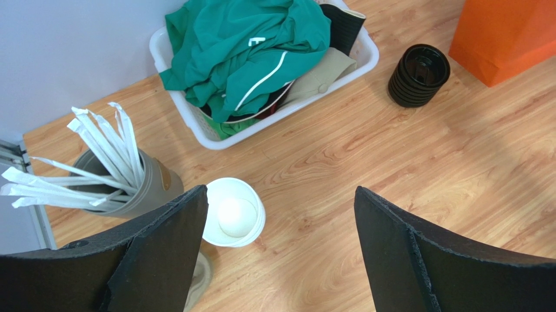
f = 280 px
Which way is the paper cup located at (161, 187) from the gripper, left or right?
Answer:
Left
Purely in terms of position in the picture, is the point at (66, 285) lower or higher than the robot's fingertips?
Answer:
Lower
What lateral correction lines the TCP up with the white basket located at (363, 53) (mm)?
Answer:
Right 146 millimeters
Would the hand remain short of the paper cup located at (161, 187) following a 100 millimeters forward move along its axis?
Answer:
Yes
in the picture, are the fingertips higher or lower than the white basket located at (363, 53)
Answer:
Lower
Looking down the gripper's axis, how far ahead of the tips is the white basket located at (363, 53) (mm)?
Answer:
394 millimeters
